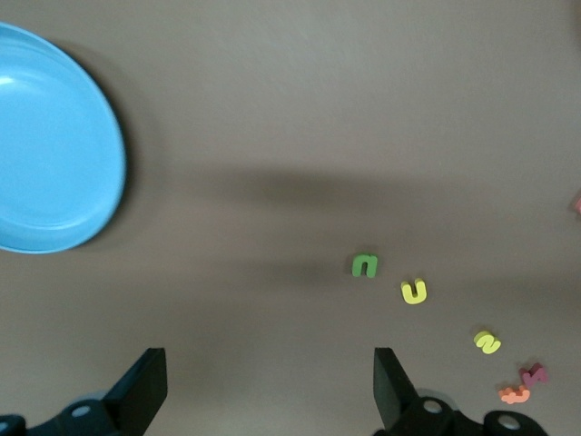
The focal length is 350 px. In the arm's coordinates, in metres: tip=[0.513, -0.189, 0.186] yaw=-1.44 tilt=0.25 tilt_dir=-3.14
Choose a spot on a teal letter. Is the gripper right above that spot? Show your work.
Teal letter: pixel (361, 259)
Where the gripper would land: (288, 221)
Gap right in the image ≈ 0.073 m
Gap up in the image ≈ -0.039 m
Image right, in the arm's axes = (cos(yaw), sin(yaw)) = (cos(-1.44), sin(-1.44)) = (0.130, -0.991)
Image up, in the arm's axes = (-sin(yaw), cos(yaw)) = (0.991, 0.130)
Move = gap right × image right + gap up × image up = 0.073 × (0.130, -0.991) + (-0.039) × (0.991, 0.130) = (-0.029, -0.077) m
New position = tip + move = (0.513, -0.189) + (-0.029, -0.077) = (0.484, -0.266) m
Length of the move = √((-0.029)² + (-0.077)²) = 0.082 m
Lined up (within 0.02 m)? 0.082 ≥ 0.02, so no
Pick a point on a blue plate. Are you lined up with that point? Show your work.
Blue plate: pixel (61, 140)
Where the gripper would land: (288, 221)
Gap right in the image ≈ -0.206 m
Gap up in the image ≈ 0.083 m
Image right, in the arm's axes = (cos(yaw), sin(yaw)) = (cos(-1.44), sin(-1.44)) = (0.130, -0.991)
Image up, in the arm's axes = (-sin(yaw), cos(yaw)) = (0.991, 0.130)
Move = gap right × image right + gap up × image up = -0.206 × (0.130, -0.991) + 0.083 × (0.991, 0.130) = (0.055, 0.215) m
New position = tip + move = (0.513, -0.189) + (0.055, 0.215) = (0.568, 0.026) m
Length of the move = √(0.055² + 0.215²) = 0.222 m
Lined up (within 0.02 m)? 0.222 ≥ 0.02, so no
